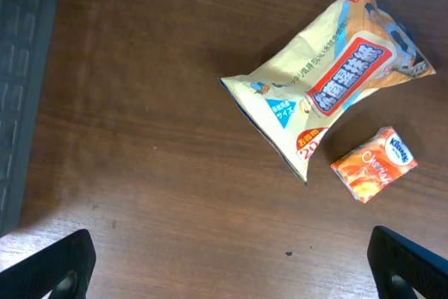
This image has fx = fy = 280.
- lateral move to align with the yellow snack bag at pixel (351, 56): right 12.0 cm
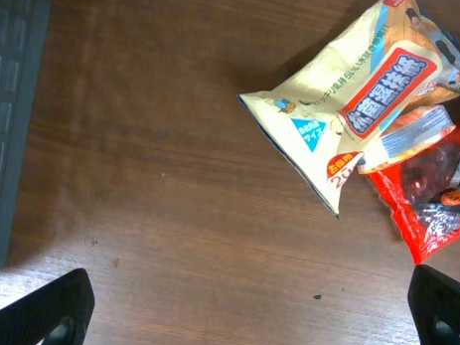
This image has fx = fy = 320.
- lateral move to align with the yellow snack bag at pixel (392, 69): right 12.2 cm
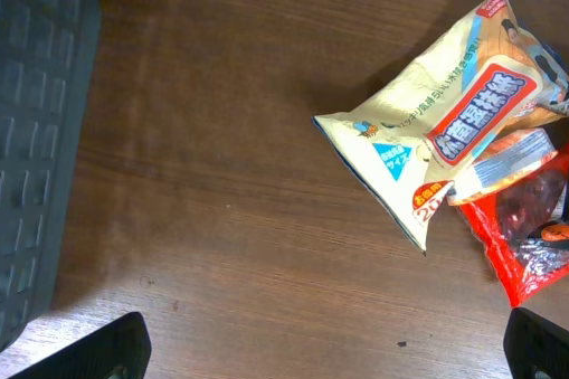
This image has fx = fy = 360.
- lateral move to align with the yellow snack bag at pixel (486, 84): right 12.2 cm
